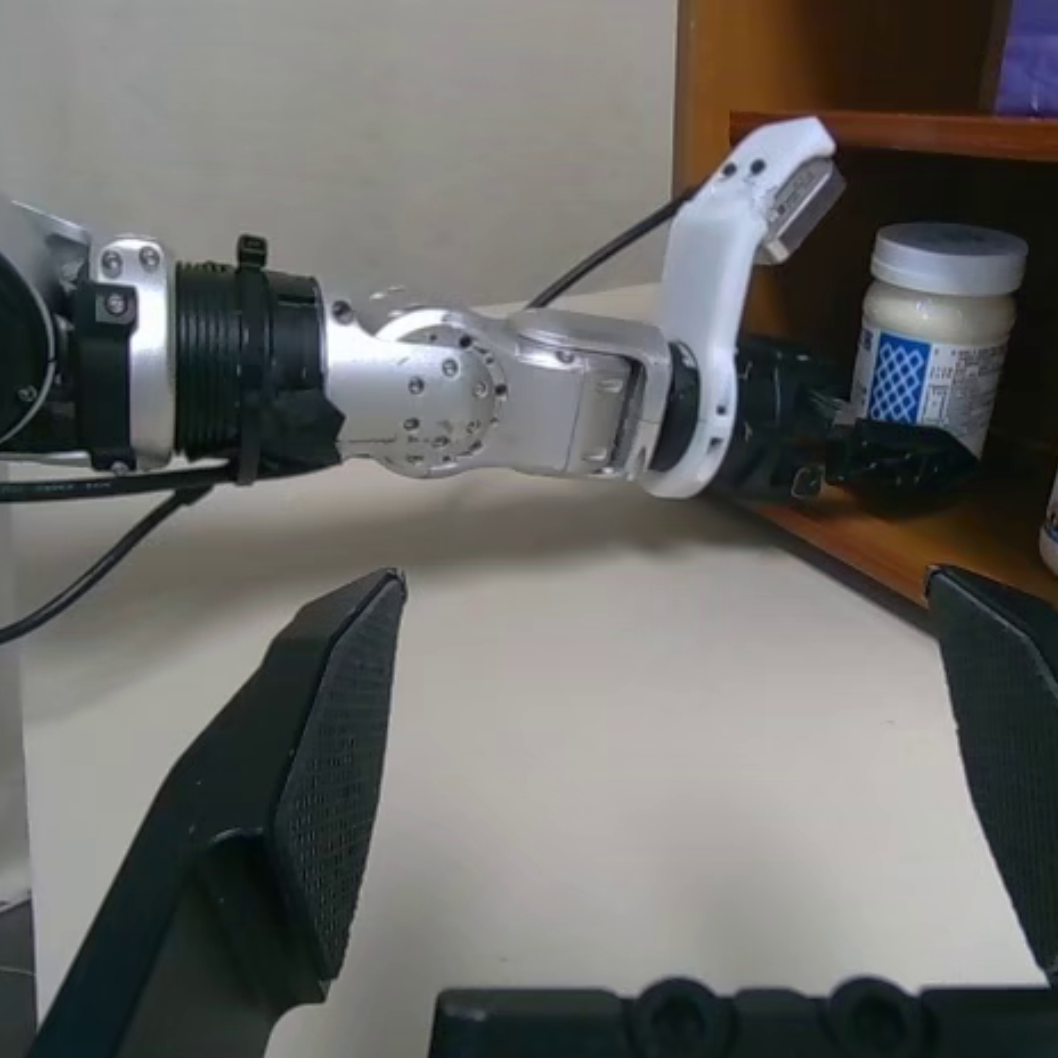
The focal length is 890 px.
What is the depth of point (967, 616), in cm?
9.7
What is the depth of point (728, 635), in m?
0.32
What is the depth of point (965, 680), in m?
0.10
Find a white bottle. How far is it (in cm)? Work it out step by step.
Pixel: (938, 302)
Edges: (916, 421), (956, 225)
Span in the image = sqrt((956 - 916)^2 + (421 - 225)^2) = 200 px
Physical span ≈ 7.6 cm
Depth = focal length * physical span / span in the image = 890 * 7.6 / 200 = 33.8 cm
